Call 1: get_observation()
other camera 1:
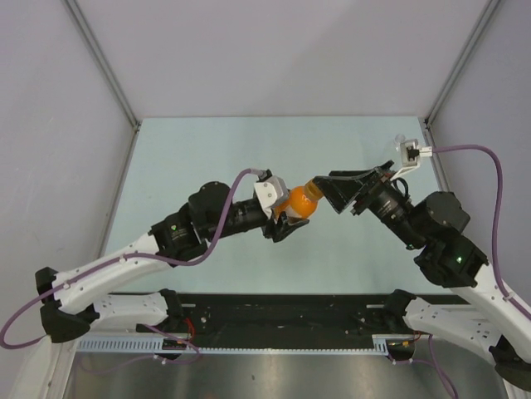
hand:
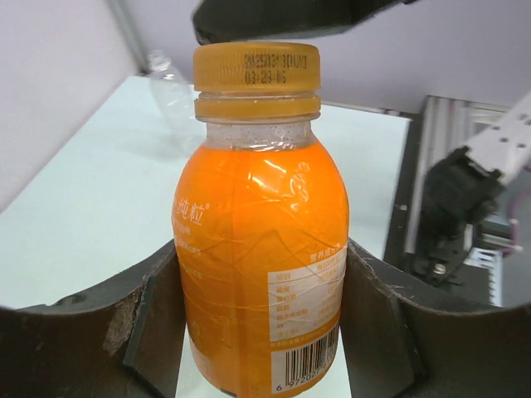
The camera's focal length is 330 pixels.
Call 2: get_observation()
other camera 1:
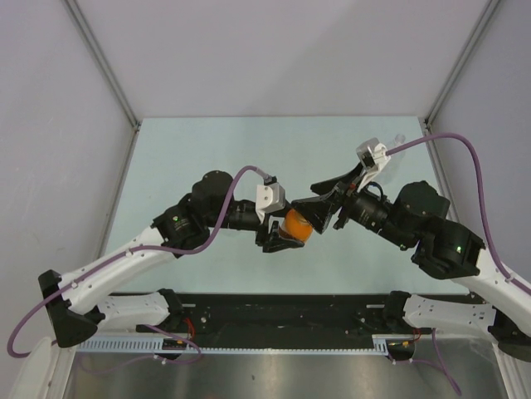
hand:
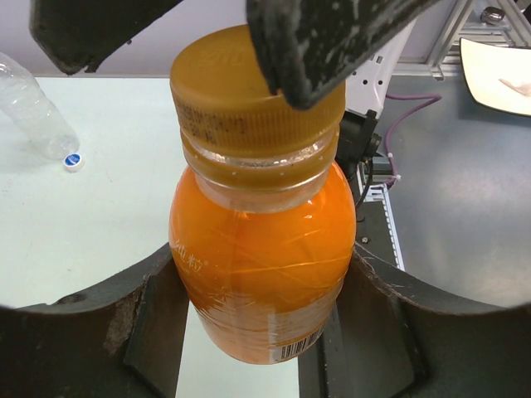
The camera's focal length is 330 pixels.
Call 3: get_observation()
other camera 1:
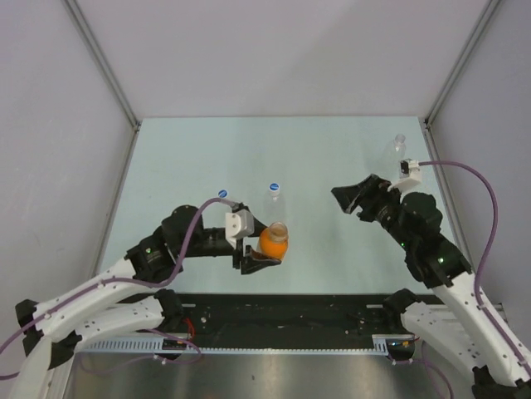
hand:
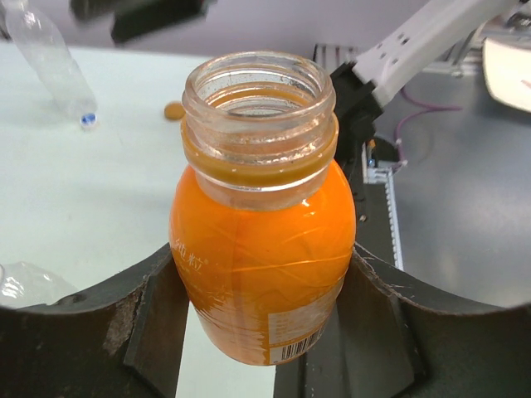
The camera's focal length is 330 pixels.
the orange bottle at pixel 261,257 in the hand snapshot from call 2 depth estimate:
84 mm
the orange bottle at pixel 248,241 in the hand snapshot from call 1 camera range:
91 mm
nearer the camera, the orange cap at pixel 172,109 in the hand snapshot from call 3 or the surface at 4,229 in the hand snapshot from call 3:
The surface at 4,229 in the hand snapshot from call 3
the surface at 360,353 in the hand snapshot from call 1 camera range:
105 mm
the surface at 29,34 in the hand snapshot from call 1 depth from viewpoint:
605 mm
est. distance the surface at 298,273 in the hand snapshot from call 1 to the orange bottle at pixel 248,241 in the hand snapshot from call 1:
18 mm
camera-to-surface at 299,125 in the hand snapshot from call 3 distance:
72 mm
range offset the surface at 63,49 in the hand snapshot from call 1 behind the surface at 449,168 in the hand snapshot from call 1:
266 mm
